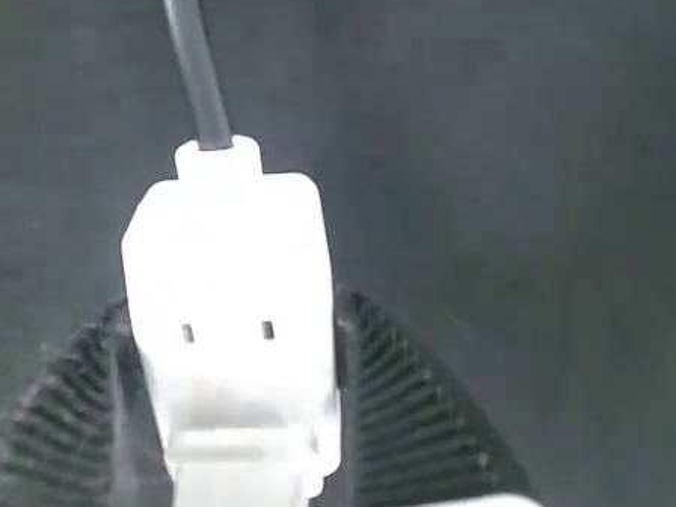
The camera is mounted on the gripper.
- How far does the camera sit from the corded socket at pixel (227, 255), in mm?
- 110 mm
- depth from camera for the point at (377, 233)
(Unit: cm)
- 15.7 cm
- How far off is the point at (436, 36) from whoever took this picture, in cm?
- 14.0 cm
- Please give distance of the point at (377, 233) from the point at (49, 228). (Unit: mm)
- 73 mm
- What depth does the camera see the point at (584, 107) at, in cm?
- 15.2 cm
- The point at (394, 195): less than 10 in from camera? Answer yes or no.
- yes
